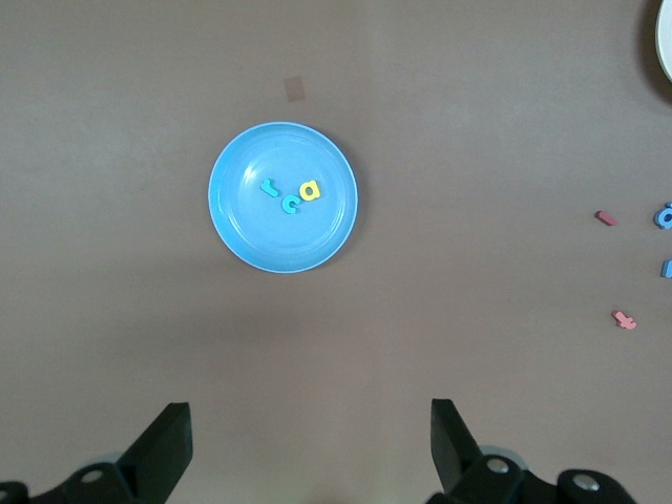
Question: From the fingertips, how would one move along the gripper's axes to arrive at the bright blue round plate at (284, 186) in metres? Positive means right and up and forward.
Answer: -0.065, 0.123, 0.398

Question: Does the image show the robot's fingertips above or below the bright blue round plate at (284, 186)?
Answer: below

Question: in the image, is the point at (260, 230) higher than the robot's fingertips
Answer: yes

